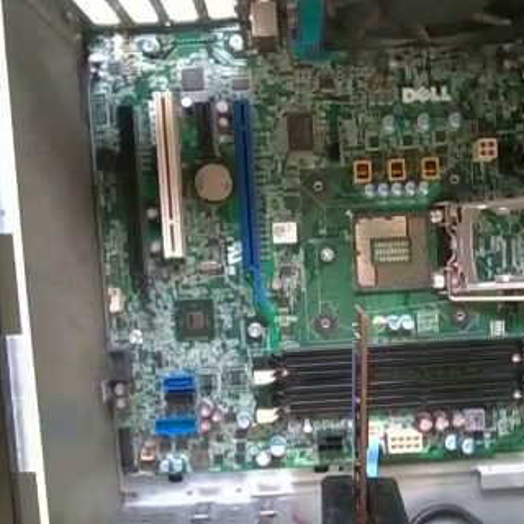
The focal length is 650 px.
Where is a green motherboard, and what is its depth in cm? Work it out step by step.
Location: (274, 182)
Endpoints: (314, 56), (335, 463)
Size in pixels = √((335 − 314)² + (463 − 56)²) = 408 px
True size ≈ 22.5 cm
Distance from the camera = focal length × true size / size in pixels = 650 × 22.5 / 408 = 35.8 cm
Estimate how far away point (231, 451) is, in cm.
36.7
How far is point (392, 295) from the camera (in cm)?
36.0
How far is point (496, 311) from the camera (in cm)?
36.1
